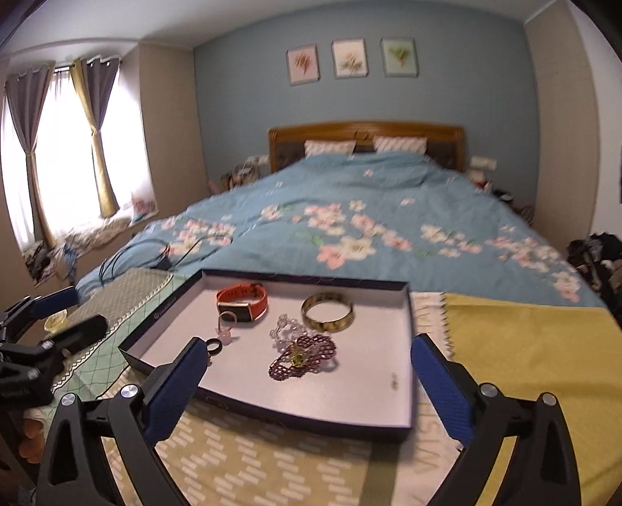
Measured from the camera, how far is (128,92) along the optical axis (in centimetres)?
164.5

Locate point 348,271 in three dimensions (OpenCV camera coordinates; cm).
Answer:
(7.6, 3.8, 50.2)

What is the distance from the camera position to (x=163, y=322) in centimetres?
27.6

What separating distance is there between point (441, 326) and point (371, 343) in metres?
0.087

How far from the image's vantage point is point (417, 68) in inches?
63.44

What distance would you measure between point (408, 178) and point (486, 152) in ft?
3.525

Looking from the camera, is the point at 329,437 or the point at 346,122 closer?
the point at 329,437

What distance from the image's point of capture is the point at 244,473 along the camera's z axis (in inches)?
4.90

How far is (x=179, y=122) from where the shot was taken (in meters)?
2.218

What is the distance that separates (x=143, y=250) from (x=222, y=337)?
0.740m

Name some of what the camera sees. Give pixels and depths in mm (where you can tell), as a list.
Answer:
- clear crystal bead bracelet [285,334]
- green stone [300,358]: 223 mm
- wooden headboard [366,133]: 1970 mm
- yellow panel [531,354]
- blue floral duvet [368,215]: 837 mm
- curtained window [61,158]

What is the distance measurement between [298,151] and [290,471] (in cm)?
235.0

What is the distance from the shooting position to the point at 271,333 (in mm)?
249

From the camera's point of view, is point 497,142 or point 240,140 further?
point 240,140

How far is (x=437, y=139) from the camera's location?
1.761m

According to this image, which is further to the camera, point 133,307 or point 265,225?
point 265,225

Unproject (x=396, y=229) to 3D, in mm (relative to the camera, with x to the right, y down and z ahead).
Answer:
(271, -76, 768)

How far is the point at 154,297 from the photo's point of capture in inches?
13.73
